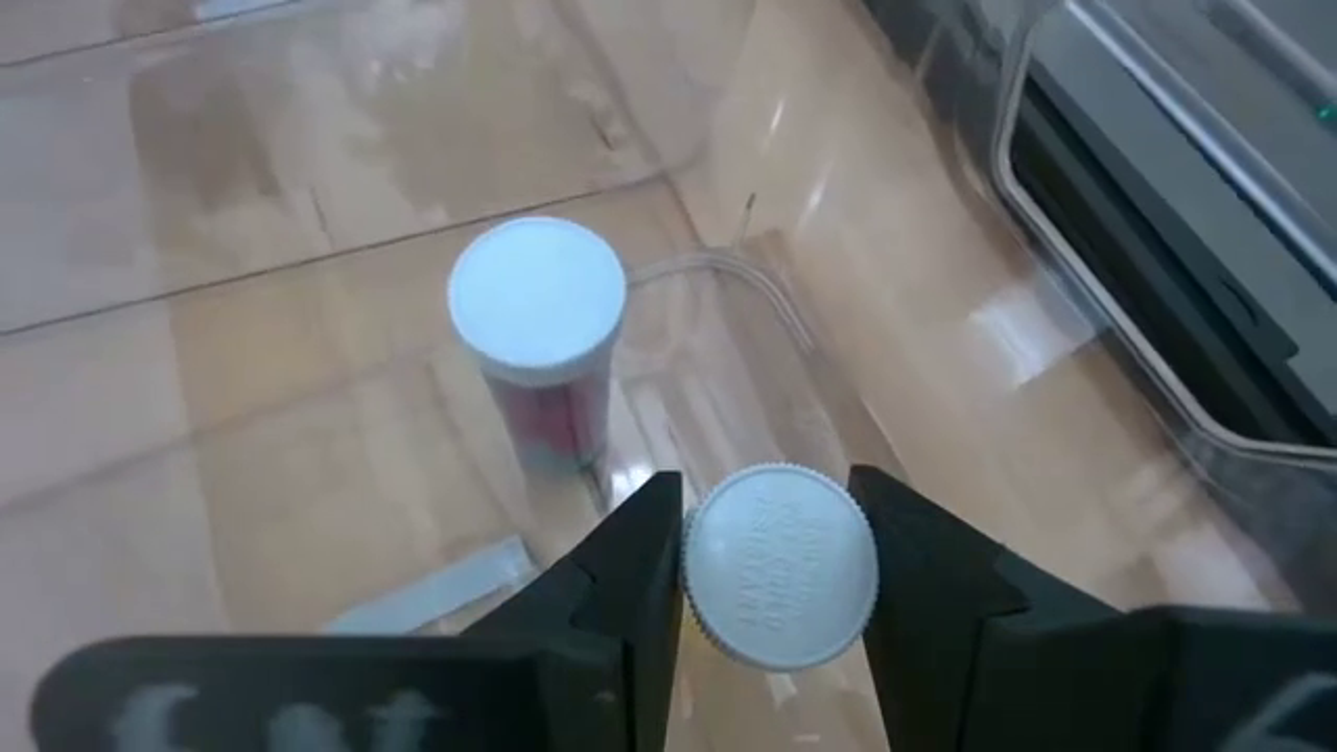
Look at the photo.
Point to a white-capped bottle. (778, 562)
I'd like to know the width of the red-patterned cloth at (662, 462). Red-patterned cloth not found
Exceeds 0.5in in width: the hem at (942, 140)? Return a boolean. Not in the image
